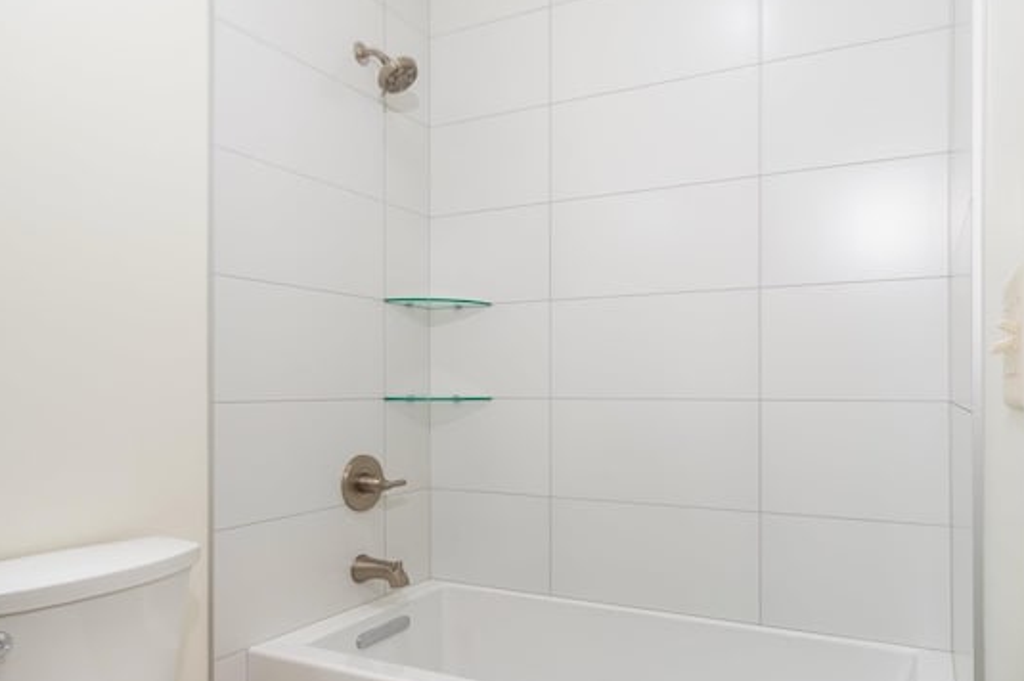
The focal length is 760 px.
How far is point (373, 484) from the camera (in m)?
2.010
